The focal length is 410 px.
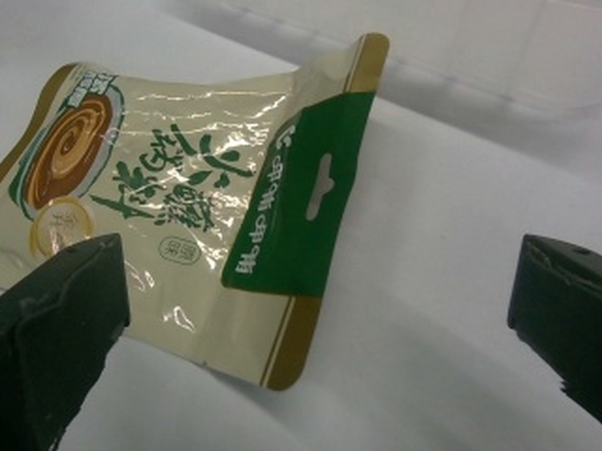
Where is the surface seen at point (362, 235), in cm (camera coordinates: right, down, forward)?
(2.2, 0.4, 15.2)

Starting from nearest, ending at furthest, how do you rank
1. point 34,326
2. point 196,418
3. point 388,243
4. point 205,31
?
point 34,326
point 196,418
point 388,243
point 205,31

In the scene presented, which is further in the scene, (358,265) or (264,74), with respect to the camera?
(264,74)

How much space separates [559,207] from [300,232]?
0.09 meters

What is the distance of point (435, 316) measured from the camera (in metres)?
0.14

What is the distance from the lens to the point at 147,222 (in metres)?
0.16

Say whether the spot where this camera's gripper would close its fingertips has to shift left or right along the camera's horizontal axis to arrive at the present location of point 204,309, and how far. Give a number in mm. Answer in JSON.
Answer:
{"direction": "left", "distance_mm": 38}

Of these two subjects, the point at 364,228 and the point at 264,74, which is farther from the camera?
the point at 264,74

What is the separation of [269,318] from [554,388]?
0.08m

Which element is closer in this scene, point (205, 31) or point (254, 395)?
point (254, 395)

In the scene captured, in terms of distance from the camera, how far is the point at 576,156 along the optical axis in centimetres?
15.6

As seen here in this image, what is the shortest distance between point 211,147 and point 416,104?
0.297ft

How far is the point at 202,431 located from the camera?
127 mm

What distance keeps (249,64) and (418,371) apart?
0.17 meters

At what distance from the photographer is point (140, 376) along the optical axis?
0.452 ft

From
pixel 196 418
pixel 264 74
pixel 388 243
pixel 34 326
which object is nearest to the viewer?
pixel 34 326

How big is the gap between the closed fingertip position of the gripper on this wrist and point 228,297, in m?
0.04

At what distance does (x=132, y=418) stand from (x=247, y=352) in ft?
0.16

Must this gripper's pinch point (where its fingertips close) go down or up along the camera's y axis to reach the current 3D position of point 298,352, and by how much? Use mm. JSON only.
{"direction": "down", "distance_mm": 28}

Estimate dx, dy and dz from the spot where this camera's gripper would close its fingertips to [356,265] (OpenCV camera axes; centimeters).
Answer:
(1.6, 0.8, 3.4)

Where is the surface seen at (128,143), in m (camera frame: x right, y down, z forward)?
(-0.073, -0.035, 0.170)

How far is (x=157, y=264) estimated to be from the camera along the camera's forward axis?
152 millimetres

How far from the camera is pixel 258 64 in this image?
0.685 feet

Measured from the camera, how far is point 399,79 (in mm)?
188

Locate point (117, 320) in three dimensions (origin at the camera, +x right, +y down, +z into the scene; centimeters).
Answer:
(-3.8, 2.0, 8.4)

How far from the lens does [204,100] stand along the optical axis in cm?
18.1
